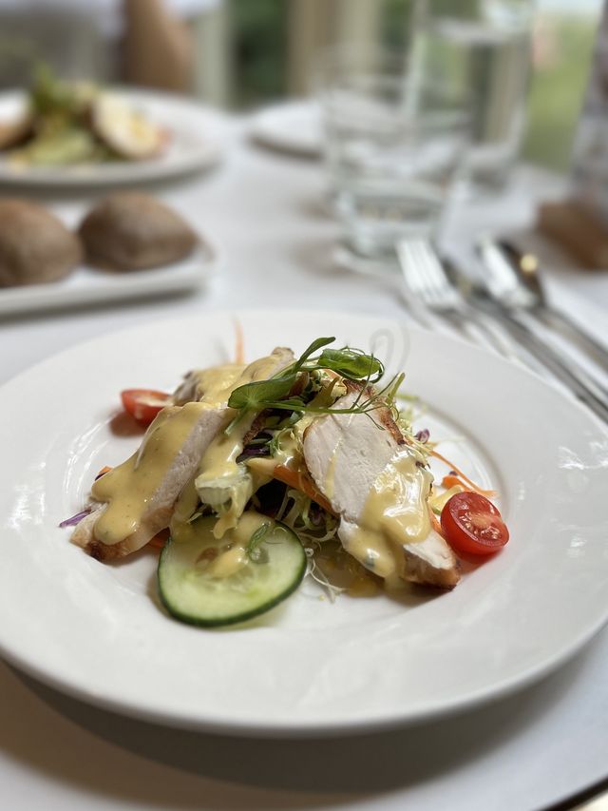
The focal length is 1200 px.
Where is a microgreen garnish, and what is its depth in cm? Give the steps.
Location: (319, 362)
Endpoints: (228, 400), (401, 377)
Size in pixels = sqrt((401 - 228)^2 + (400 - 377)^2) = 175 px
Actual size ≈ 5.9 cm
Distance from the camera = focal length * actual size / size in pixels = 1200 * 5.9 / 175 = 40.5 cm
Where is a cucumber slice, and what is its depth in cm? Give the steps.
Location: (228, 571)
Endpoints: (160, 587), (304, 556)
Size in pixels = sqrt((304 - 160)^2 + (587 - 556)^2) = 147 px
Actual size ≈ 4.5 cm
Distance from the camera = focal length * actual size / size in pixels = 1200 * 4.5 / 147 = 36.7 cm
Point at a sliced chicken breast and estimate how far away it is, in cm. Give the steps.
Location: (162, 464)
Endpoints: (88, 551), (278, 348)
Size in pixels = sqrt((278 - 88)^2 + (551 - 348)^2) = 278 px
Actual size ≈ 9.1 cm
Distance from the camera = focal length * actual size / size in pixels = 1200 * 9.1 / 278 = 39.3 cm
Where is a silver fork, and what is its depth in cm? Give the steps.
Location: (440, 290)
Endpoints: (396, 245), (511, 357)
Size in pixels = sqrt((511 - 396)^2 + (357 - 245)^2) = 161 px
Actual size ≈ 7.9 cm
Distance from the camera = focal length * actual size / size in pixels = 1200 * 7.9 / 161 = 58.9 cm
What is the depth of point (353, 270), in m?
0.639
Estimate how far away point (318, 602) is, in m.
0.367
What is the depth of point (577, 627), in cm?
33.8
